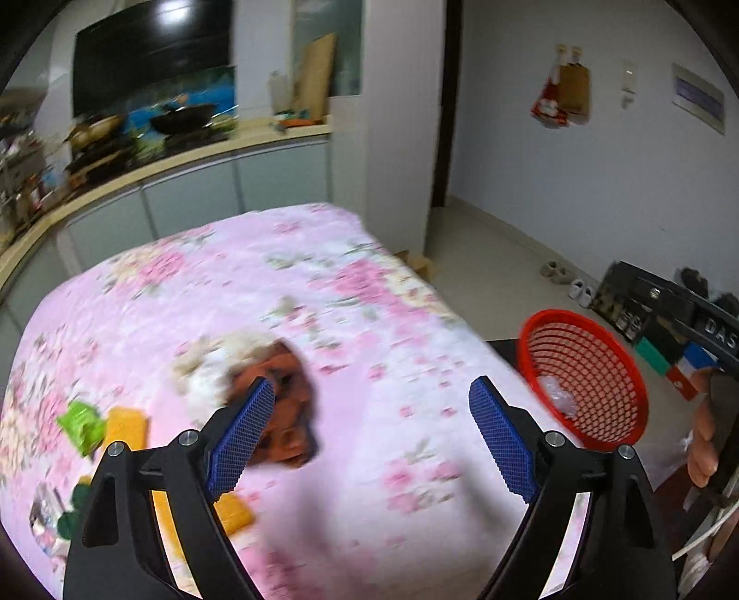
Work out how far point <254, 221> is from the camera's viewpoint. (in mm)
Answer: 443 mm
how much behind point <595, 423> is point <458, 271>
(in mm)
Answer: 1292 mm
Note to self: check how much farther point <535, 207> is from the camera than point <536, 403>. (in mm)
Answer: 1494 mm
